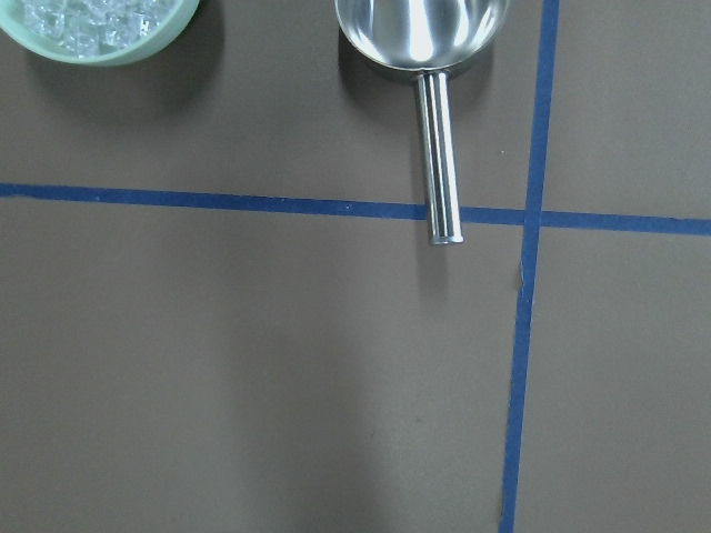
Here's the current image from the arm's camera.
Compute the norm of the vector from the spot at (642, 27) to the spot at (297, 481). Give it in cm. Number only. 36.6
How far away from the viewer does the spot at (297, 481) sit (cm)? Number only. 35.2
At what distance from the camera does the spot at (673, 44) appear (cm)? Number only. 31.3
